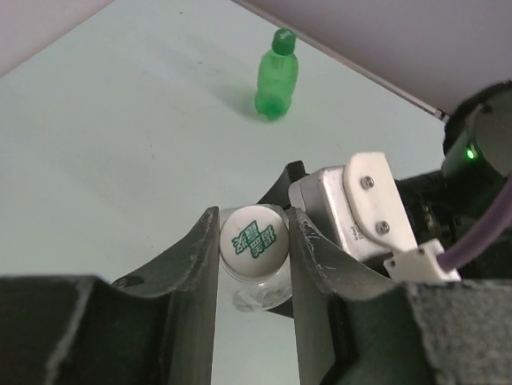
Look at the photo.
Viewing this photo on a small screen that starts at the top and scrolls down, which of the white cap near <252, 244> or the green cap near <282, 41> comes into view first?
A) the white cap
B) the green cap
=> B) the green cap
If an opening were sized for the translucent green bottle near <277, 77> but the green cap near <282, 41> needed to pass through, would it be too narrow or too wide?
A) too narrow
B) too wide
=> B) too wide
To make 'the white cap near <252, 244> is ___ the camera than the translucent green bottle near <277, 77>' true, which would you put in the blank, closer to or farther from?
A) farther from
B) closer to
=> B) closer to
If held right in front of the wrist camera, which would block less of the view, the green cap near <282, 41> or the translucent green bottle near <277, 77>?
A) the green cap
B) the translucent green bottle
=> A) the green cap
